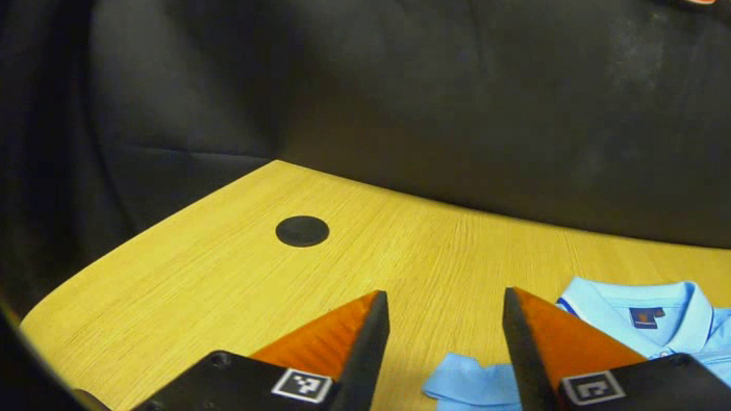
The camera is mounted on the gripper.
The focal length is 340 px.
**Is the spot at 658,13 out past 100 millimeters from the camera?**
yes

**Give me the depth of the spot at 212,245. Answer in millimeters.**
roughly 276 millimeters

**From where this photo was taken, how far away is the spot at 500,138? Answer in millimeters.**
roughly 308 millimeters

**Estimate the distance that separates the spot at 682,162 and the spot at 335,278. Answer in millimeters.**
roughly 371 millimeters

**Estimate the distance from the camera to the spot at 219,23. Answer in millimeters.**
roughly 364 millimeters

